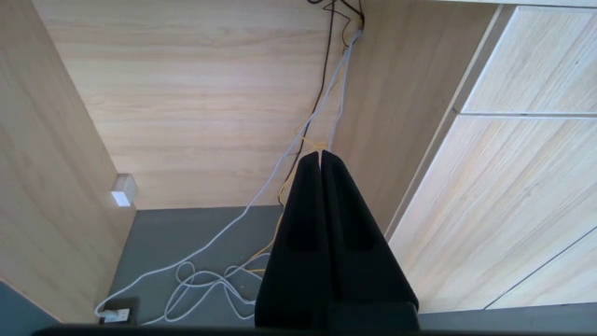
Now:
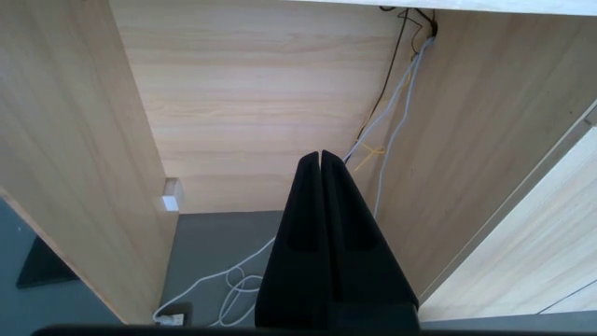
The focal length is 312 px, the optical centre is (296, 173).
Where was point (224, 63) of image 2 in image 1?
[157, 58]
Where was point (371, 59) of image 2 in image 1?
[306, 53]
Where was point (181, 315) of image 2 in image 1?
[126, 310]
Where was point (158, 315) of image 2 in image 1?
[100, 310]
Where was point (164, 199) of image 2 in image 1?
[114, 195]
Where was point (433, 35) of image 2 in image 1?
[361, 28]
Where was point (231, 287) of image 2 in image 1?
[180, 282]
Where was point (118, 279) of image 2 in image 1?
[44, 271]
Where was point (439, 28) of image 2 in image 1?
[365, 21]
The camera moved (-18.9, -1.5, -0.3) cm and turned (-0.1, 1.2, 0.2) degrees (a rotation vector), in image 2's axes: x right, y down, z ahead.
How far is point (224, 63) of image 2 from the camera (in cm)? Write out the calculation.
Match in image 1: (157, 58)
Lens distortion: small
Corrected for the turn = (157, 58) rotated by (0.1, -1.2, -0.2) degrees = (149, 57)
Parallax in x = 149 - 224 = -75 px
Pixels from centre = 149 - 296 = -147 px
Depth = (focal length · move right - pixels from centre · move ahead) / parallax = (312 · (-18.9) - (-147) · (-0.3)) / (-75) = (-5896.8 - 44.1) / (-75) = -5940.9 / (-75) = 79.2 cm
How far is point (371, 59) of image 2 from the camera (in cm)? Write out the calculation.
Match in image 1: (306, 53)
Lens distortion: small
Corrected for the turn = (306, 53) rotated by (0.1, -1.2, -0.2) degrees = (299, 52)
Parallax in x = 299 - 371 = -72 px
Pixels from centre = 299 - 296 = 3 px
Depth = (focal length · move right - pixels from centre · move ahead) / parallax = (312 · (-18.9) - 3 · (-0.3)) / (-72) = (-5896.8 - (-0.9)) / (-72) = -5895.9 / (-72) = 81.9 cm
